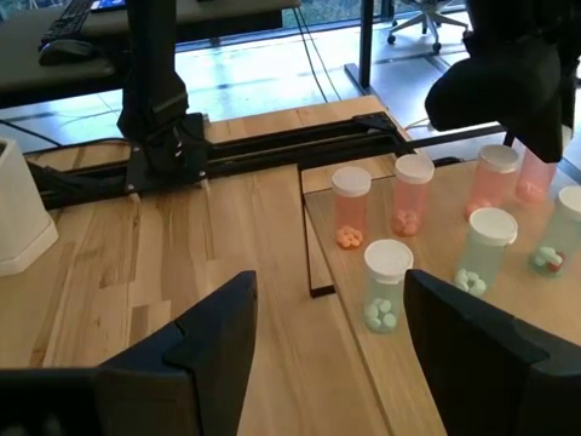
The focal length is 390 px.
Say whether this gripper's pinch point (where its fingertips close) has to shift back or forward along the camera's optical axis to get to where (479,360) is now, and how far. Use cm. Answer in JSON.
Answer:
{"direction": "back", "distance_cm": 4.0}

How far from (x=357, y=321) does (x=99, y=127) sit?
2.594 meters

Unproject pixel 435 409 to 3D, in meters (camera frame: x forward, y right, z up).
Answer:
(0.210, 0.079, -0.105)

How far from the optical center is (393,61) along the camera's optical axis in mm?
3086

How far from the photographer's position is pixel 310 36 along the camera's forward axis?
354.1 cm

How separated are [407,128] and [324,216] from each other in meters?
2.172

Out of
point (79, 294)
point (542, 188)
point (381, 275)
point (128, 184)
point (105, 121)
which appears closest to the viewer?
point (381, 275)

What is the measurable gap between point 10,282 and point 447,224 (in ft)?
1.722

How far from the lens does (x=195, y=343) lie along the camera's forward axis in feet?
0.214

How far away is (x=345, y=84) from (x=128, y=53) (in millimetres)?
2194

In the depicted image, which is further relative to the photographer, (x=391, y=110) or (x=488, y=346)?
(x=391, y=110)

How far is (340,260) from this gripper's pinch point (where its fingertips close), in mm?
186

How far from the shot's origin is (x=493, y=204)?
0.297 m

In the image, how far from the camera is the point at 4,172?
45.5 cm

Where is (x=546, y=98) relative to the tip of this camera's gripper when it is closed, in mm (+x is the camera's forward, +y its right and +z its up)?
(117, 139, 89)

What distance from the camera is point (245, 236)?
0.529m

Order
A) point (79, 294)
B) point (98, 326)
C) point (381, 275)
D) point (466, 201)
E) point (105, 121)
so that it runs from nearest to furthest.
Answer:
point (381, 275) → point (466, 201) → point (98, 326) → point (79, 294) → point (105, 121)

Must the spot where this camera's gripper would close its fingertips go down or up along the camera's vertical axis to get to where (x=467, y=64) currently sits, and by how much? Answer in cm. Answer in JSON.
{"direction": "up", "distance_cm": 11.8}

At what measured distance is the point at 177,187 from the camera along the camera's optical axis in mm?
603

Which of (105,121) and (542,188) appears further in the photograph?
(105,121)

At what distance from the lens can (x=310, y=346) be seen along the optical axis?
403 millimetres

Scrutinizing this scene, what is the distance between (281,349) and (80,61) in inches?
32.60

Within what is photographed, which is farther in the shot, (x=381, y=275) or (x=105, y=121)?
(x=105, y=121)

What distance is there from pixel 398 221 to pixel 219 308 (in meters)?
0.241

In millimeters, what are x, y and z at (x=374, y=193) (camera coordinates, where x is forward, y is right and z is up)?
(346, 75, 22)

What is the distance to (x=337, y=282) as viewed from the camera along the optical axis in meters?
0.279

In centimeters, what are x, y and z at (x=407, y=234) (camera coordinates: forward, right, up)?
(30.4, 9.1, -1.3)
